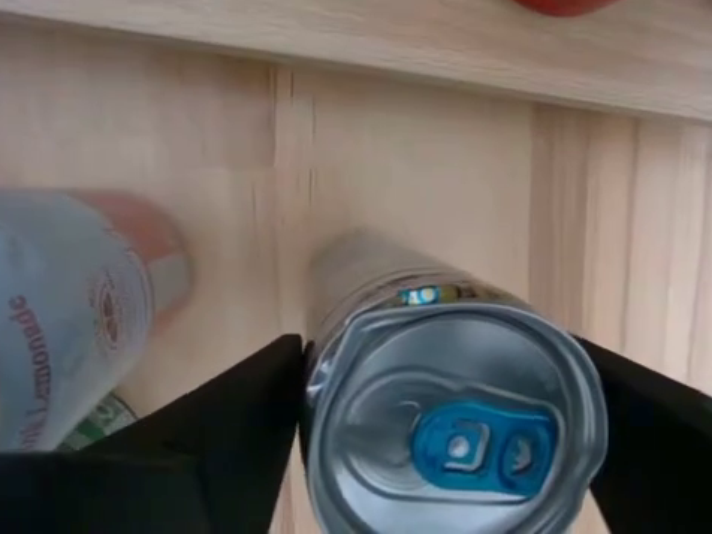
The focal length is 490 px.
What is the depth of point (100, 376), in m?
0.12
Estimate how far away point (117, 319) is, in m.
0.13
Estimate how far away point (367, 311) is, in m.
0.08
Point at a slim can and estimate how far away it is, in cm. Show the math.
Location: (455, 413)
Edges: (308, 382), (599, 382)
Span in pixels = 599 - 308 = 291 px
Real span ≈ 4.9 cm
Distance = focal length · real span / span in pixels = 490 · 4.9 / 291 = 8.3 cm
